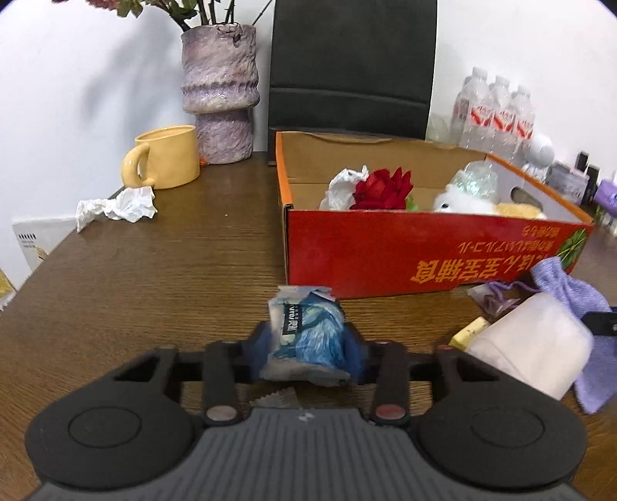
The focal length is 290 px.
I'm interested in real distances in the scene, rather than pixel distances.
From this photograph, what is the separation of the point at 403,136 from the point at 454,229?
1.015 feet

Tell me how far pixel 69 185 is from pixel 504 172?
96.2 cm

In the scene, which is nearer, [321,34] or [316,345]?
[316,345]

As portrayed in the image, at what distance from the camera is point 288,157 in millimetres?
350

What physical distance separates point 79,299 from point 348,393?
0.720 ft

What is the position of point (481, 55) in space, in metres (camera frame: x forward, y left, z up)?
(0.399, -0.359, 0.418)

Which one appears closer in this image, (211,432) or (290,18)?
(211,432)

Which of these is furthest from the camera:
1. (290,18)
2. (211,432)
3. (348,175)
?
(290,18)

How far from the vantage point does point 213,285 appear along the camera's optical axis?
20.7 cm

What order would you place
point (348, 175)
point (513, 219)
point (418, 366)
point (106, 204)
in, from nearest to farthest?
point (418, 366) → point (513, 219) → point (348, 175) → point (106, 204)

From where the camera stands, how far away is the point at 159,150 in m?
0.330

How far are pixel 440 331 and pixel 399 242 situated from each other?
0.068 metres

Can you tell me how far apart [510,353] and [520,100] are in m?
0.605

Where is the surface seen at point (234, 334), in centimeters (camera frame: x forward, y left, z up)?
(17.1, 4.5, -4.7)

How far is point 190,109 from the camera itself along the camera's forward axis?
384 millimetres

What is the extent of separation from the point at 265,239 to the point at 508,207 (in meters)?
0.233

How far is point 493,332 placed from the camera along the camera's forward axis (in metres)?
0.125

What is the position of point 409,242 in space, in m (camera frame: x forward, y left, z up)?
(0.171, -0.064, 0.010)

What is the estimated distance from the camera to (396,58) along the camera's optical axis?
344 millimetres

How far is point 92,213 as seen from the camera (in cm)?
27.7

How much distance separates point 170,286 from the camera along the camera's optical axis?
0.671ft

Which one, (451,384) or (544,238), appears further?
(544,238)

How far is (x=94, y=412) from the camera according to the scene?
0.047m
